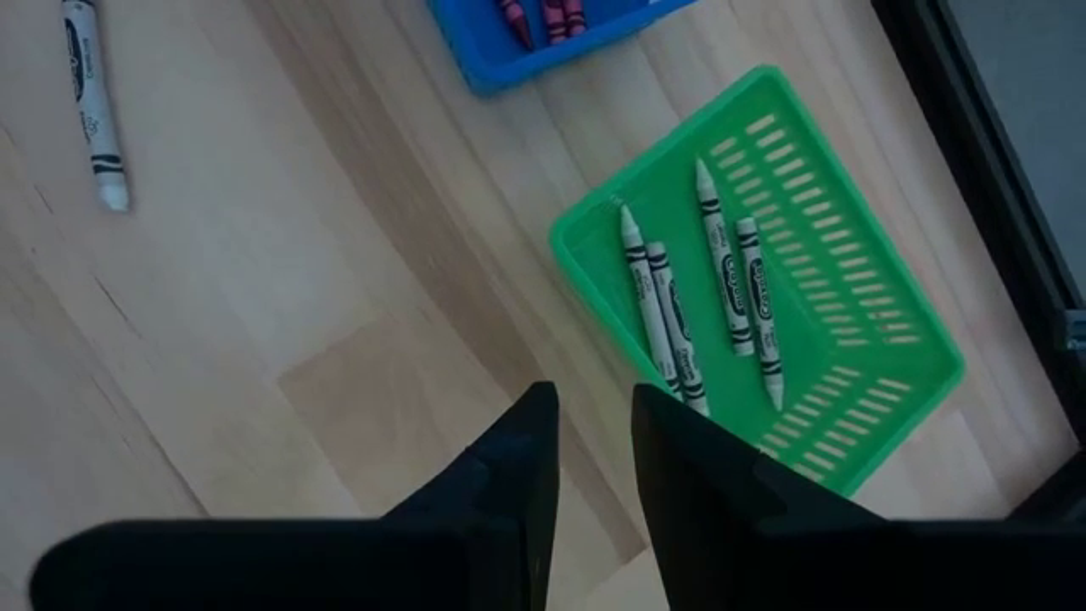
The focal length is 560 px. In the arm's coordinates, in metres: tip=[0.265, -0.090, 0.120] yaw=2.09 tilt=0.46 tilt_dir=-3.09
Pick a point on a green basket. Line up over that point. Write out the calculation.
Green basket: at (869, 350)
Where the gripper would land: (504, 367)
Gap right in the picture: about 0.166 m
Gap up in the picture: about 0.006 m
Picture right, in the arm's axes = (cos(yaw), sin(yaw)) = (cos(2.09), sin(2.09)) = (-0.496, 0.868)
Picture up, in the arm's axes = (-sin(yaw), cos(yaw)) = (-0.868, -0.496)
Move = gap right * picture right + gap up * picture up = 0.166 * (-0.496, 0.868) + 0.006 * (-0.868, -0.496) = (-0.088, 0.141) m
Target = tip + move = (0.265, -0.090) + (-0.088, 0.141) = (0.177, 0.051) m
Length of the move = sqrt((-0.088)^2 + 0.141^2) = 0.166 m
Lined up before moving (within 0.02 m)? 0.166 >= 0.02, so no
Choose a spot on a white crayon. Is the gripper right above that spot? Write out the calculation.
White crayon: at (89, 65)
Where the gripper would land: (504, 367)
Gap right in the picture: about -0.152 m
Gap up in the picture: about 0.111 m
Picture right, in the arm's axes = (cos(yaw), sin(yaw)) = (cos(2.09), sin(2.09)) = (-0.496, 0.868)
Picture up, in the arm's axes = (-sin(yaw), cos(yaw)) = (-0.868, -0.496)
Move = gap right * picture right + gap up * picture up = -0.152 * (-0.496, 0.868) + 0.111 * (-0.868, -0.496) = (-0.021, -0.187) m
Target = tip + move = (0.265, -0.090) + (-0.021, -0.187) = (0.244, -0.277) m
Length of the move = sqrt((-0.021)^2 + (-0.187)^2) = 0.188 m
Lined up (within 0.02 m)? 0.188 >= 0.02, so no
